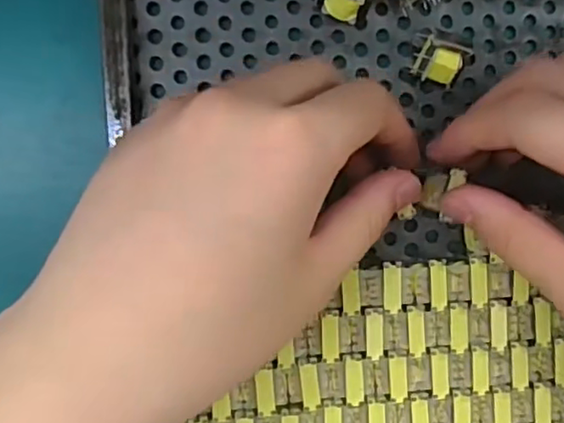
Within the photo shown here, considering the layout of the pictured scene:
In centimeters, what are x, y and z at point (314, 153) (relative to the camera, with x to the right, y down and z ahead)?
(0.9, -1.6, 16.8)

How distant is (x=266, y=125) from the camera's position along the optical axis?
0.547 ft

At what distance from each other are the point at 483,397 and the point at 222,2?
0.182m

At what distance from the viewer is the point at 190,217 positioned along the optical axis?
163 mm

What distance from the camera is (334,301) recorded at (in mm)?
234

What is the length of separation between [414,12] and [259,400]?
0.526ft

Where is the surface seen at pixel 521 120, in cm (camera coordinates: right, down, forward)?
(7.5, -2.9, 18.9)

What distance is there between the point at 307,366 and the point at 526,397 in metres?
0.088

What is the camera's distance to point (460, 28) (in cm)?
24.1

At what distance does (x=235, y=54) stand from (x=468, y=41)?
0.093 meters

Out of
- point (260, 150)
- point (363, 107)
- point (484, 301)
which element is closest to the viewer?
point (260, 150)

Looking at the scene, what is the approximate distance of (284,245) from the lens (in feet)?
0.555

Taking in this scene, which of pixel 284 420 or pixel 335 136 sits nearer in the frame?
pixel 335 136

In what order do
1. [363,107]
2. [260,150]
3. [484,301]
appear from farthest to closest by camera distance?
[484,301], [363,107], [260,150]

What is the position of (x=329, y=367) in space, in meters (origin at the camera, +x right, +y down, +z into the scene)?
(0.018, 0.059, 0.235)

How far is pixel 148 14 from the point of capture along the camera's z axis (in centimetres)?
23.5

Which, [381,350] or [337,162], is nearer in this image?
[337,162]

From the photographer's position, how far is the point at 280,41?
0.238m

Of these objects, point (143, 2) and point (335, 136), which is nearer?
point (335, 136)

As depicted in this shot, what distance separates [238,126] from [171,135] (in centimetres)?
2.0

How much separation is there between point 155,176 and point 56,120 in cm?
8.7

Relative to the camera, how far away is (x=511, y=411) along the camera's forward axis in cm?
23.9

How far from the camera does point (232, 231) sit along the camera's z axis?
0.527 feet
